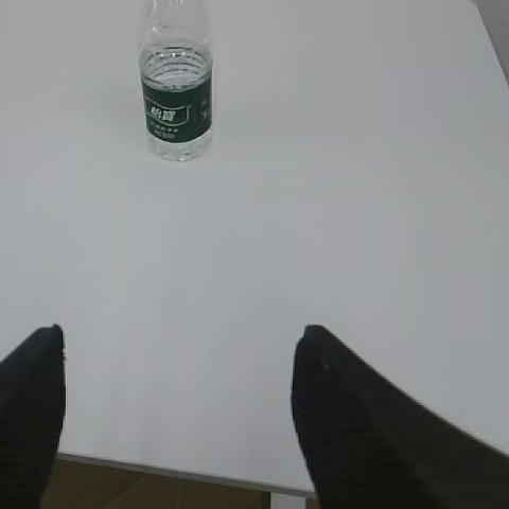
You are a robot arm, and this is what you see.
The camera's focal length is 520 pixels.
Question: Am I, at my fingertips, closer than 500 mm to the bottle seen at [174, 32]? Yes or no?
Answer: yes

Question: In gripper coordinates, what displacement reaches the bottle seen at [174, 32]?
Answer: 5 mm right, then 50 mm up, then 311 mm forward

